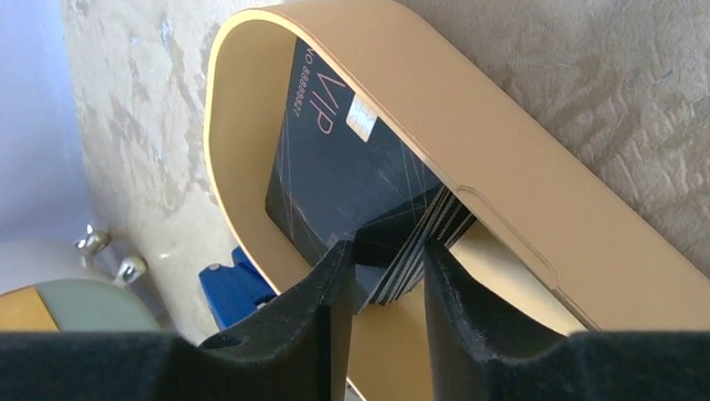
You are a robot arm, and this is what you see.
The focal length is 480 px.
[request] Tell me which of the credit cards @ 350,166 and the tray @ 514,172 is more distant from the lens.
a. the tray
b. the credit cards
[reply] b. the credit cards
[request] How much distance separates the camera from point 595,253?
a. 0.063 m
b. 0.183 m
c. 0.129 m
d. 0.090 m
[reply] d. 0.090 m
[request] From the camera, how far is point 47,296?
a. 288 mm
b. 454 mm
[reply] b. 454 mm
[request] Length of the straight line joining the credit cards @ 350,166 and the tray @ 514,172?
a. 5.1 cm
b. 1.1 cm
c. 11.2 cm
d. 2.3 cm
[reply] a. 5.1 cm
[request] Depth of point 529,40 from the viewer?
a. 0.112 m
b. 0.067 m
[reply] a. 0.112 m
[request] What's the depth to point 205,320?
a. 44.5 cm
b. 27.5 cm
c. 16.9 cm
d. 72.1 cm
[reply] a. 44.5 cm
